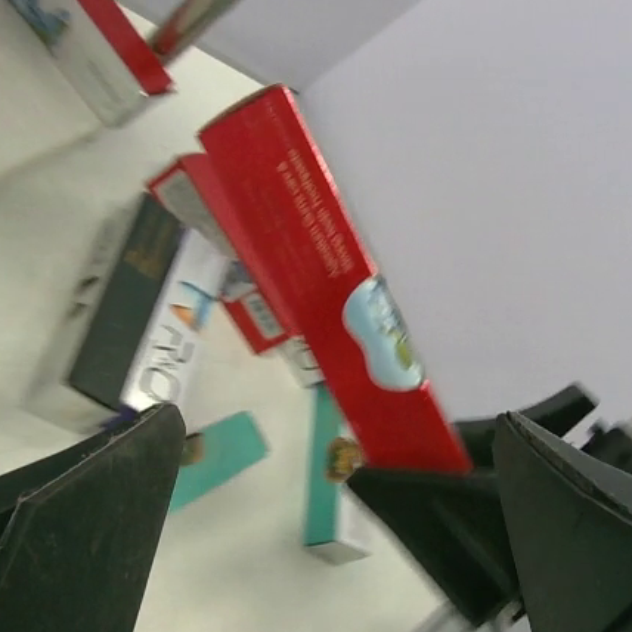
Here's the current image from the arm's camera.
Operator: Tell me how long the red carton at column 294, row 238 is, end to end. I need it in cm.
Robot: approx. 16.3 cm
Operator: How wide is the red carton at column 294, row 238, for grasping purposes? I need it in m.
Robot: approx. 0.042 m
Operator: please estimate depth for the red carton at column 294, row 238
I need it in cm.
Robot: approx. 23.7 cm
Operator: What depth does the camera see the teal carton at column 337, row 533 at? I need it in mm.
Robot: approx. 501 mm
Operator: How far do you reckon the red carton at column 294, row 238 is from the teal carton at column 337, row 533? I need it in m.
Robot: approx. 0.332 m
